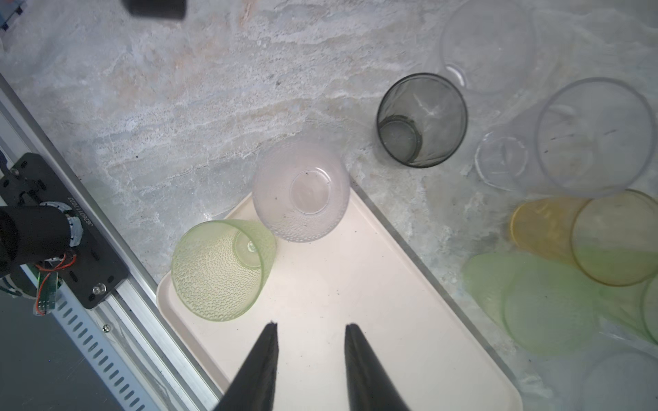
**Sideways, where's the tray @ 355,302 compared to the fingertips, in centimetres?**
right 5.5 centimetres

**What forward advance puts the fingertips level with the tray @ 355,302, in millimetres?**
~135 millimetres

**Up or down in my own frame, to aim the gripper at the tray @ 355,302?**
down

